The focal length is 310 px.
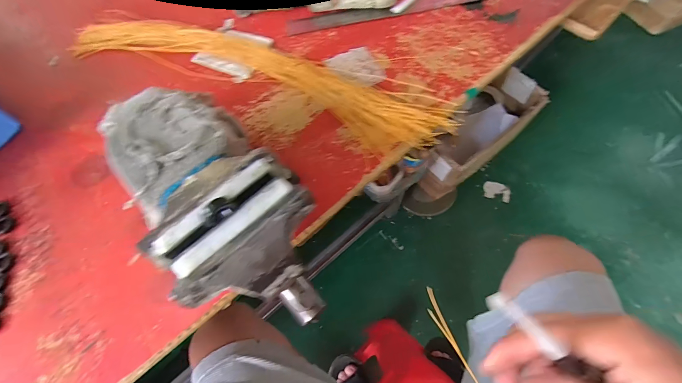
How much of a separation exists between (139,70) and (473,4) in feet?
1.531

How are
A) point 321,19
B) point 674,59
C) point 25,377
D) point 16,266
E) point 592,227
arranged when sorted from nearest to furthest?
point 25,377
point 16,266
point 321,19
point 592,227
point 674,59

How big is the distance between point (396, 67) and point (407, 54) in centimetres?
2.7

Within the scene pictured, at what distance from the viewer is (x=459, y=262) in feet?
3.446

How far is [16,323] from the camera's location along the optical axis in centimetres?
29.3

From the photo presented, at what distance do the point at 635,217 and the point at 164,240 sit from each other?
143.4 cm

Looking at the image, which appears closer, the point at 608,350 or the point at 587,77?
the point at 608,350

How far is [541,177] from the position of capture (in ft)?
3.890

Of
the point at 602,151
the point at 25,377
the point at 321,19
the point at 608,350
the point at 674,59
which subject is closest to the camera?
the point at 608,350

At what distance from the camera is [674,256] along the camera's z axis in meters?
1.016

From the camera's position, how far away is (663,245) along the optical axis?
1037 mm

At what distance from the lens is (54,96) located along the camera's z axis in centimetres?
39.3

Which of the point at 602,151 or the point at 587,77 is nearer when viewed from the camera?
the point at 602,151

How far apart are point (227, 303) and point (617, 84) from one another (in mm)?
2172

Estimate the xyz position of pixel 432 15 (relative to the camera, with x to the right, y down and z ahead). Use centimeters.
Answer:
(12.8, -24.6, 43.5)

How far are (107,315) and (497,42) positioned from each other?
54.6cm

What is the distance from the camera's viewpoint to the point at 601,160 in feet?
3.808

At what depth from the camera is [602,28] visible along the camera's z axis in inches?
18.30

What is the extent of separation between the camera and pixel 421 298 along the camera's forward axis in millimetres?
994

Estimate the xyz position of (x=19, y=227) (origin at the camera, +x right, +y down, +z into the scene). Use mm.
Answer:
(-353, 39, 331)

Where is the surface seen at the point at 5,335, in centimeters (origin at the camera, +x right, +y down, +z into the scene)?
(-32.2, 13.8, 28.9)

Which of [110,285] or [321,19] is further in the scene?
[321,19]

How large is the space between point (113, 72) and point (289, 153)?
28.2 centimetres
